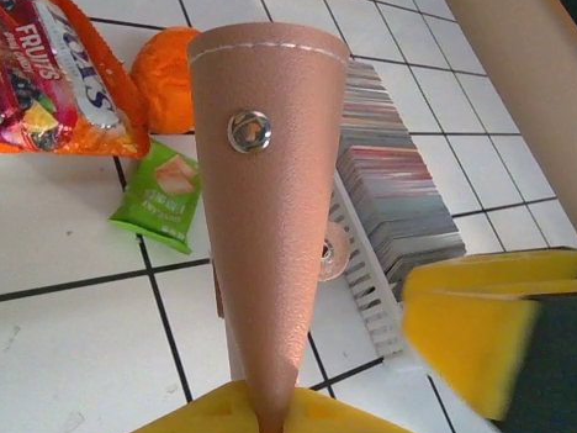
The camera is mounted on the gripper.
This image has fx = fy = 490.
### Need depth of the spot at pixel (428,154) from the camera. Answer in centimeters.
~53.8 centimeters.

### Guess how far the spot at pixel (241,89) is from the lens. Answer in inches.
~2.9 inches.

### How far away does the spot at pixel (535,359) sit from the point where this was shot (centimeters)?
~12.1 centimeters.

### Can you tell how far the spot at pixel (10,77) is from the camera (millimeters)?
~243 millimeters.

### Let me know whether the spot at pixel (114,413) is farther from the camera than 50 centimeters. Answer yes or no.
No.

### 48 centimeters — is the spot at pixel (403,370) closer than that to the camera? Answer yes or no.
Yes.

